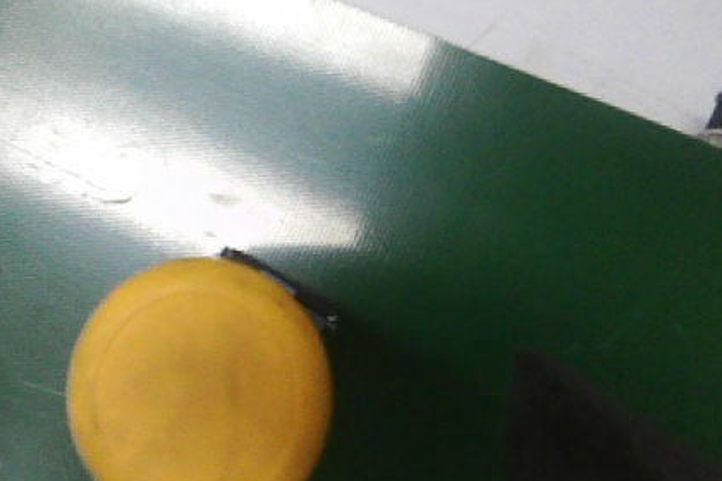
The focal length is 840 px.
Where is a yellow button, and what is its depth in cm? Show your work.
Position in the image: (200, 383)
Edge pixels: (67, 396), (330, 396)
Size in pixels = 330 − 67 = 263 px
True size ≈ 3.9 cm
Depth = focal length × true size ÷ size in pixels = 840 × 3.9 ÷ 263 = 12.5 cm
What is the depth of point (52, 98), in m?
0.203
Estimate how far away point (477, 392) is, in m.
0.186
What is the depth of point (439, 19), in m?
0.270
